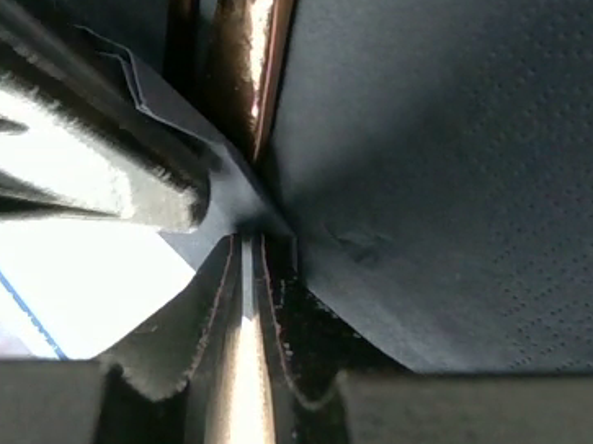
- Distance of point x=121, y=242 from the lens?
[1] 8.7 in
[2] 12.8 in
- 1
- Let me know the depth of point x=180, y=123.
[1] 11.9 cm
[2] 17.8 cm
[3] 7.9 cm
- 1
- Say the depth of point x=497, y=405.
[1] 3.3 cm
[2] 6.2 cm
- 1
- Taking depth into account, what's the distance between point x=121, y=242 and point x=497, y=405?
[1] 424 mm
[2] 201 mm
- 2
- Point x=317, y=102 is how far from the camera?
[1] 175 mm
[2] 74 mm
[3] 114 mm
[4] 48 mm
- 3
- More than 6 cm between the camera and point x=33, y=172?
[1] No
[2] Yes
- 2
